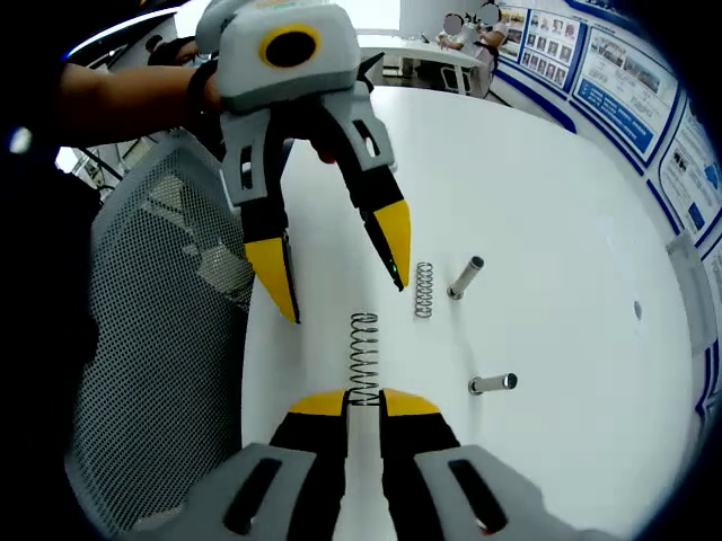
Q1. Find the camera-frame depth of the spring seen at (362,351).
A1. 19.4 centimetres

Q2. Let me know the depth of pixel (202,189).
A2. 19.9 centimetres

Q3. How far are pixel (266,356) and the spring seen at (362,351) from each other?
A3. 8.7 centimetres

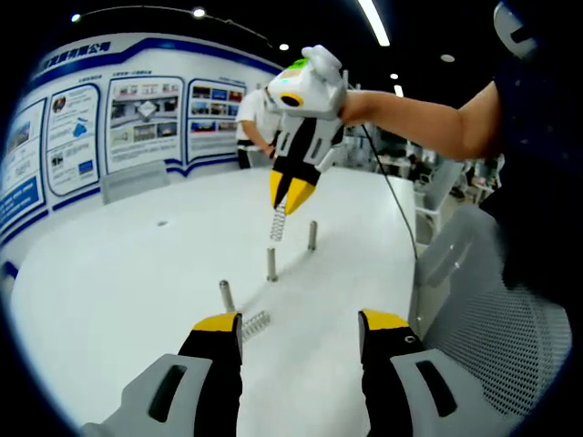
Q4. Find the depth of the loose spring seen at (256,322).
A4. 20.8 centimetres

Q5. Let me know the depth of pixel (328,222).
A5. 50.9 centimetres

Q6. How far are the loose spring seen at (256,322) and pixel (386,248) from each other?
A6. 31.6 centimetres

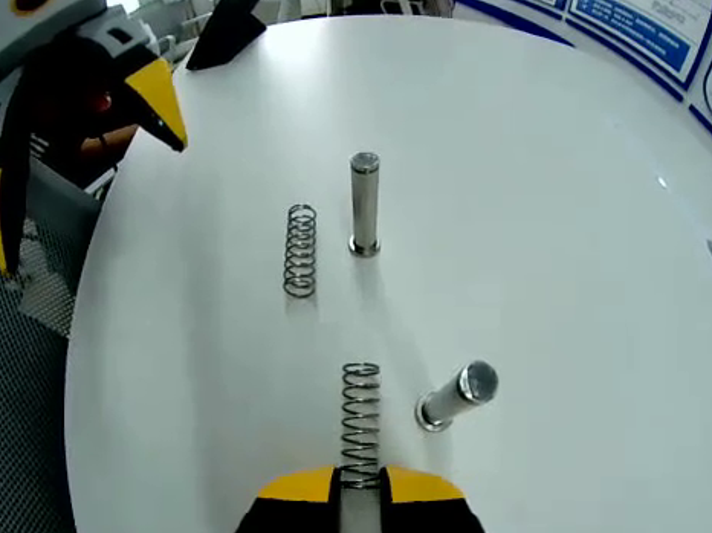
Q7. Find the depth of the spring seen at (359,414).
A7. 12.4 centimetres

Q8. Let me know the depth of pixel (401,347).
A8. 14.0 centimetres

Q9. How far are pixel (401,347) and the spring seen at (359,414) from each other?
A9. 3.6 centimetres

